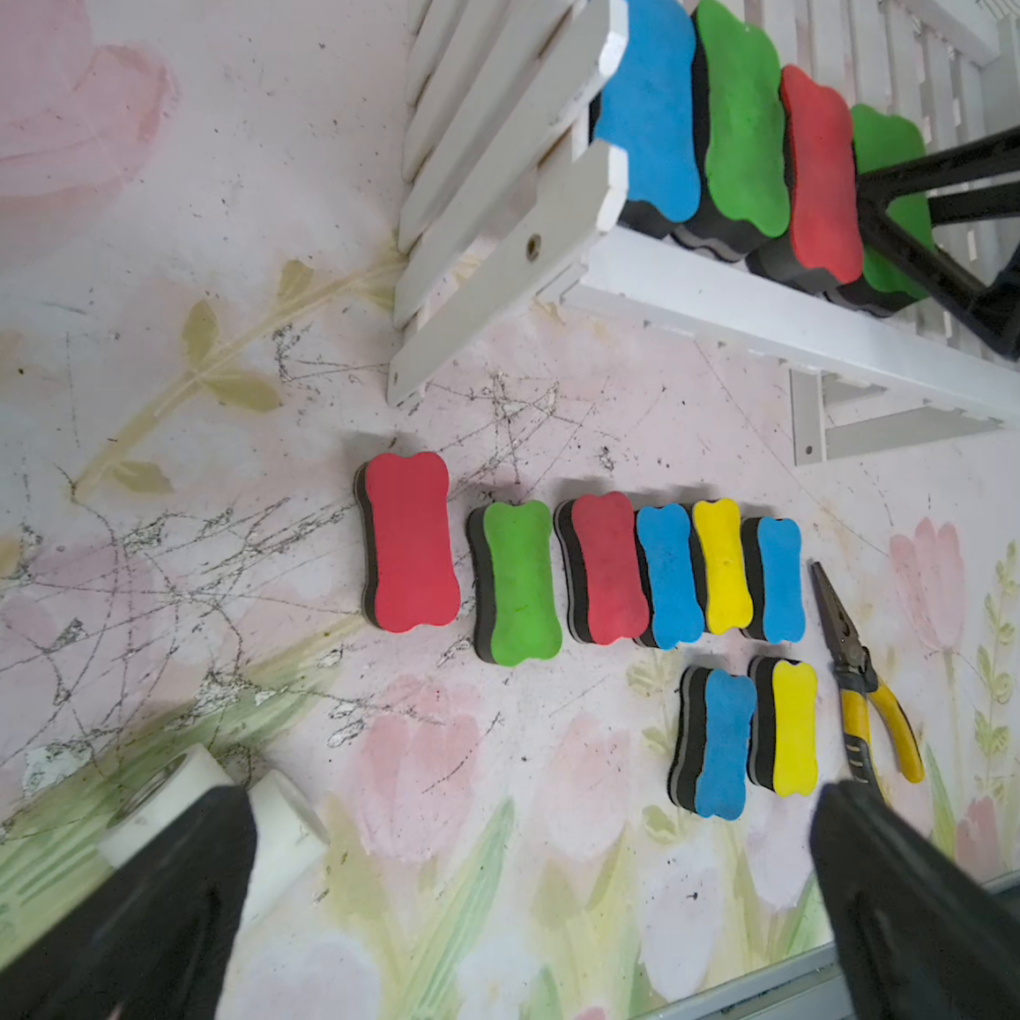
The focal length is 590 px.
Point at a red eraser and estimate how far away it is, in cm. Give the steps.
Location: (413, 596)
Edges: (368, 544), (449, 539)
Size in pixels = sqrt((449 - 368)**2 + (544 - 539)**2) = 81 px
Actual size ~ 3.4 cm
Depth = focal length * actual size / size in pixels = 590 * 3.4 / 81 = 24.8 cm
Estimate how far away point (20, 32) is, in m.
0.226
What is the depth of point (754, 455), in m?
0.394
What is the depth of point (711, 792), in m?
0.316
